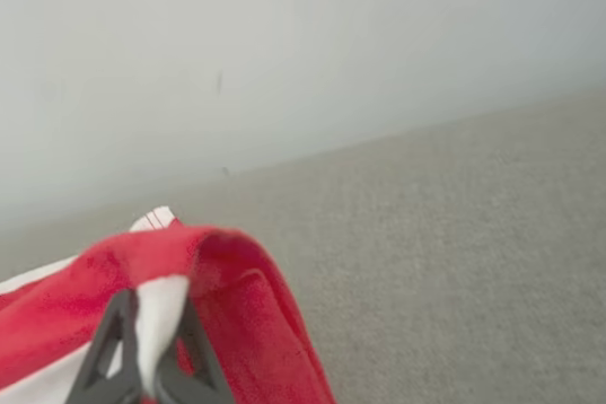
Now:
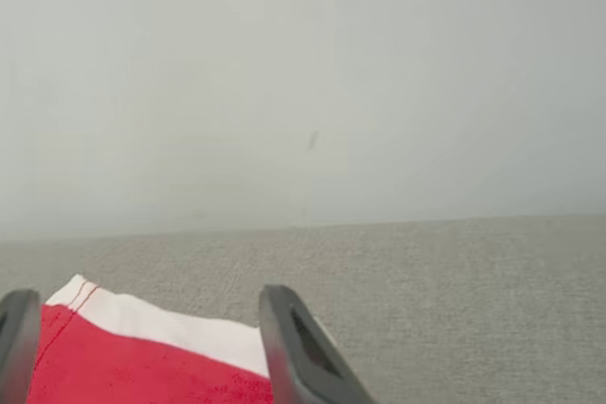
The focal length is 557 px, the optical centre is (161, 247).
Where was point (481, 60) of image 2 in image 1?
out of view
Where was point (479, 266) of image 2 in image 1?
[360, 201]
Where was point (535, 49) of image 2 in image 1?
out of view
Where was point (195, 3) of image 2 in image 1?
out of view
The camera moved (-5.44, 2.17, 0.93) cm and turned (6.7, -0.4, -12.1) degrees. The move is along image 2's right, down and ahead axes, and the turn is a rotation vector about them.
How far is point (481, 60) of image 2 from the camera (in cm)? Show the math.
In image 1: out of view, so can't triangulate
Estimated depth ≈ 38.8 cm
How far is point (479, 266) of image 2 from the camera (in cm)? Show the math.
In image 1: (360, 201)
Lens distortion: small
Without the rotation = (360, 201) rotated by (-6.7, 0.4, 12.1) degrees = (363, 309)
Disparity in x = 363 − 479 = -116 px
Pixels from centre = 363 − 161 = 202 px
Depth = (focal length × move right − pixels from centre × move ahead) ÷ disparity = (557 × (-5.44) − 202 × 0.93) ÷ (-116) = (-3030.08 − 187.86) ÷ (-116) = -3217.94 ÷ (-116) = 27.7 cm
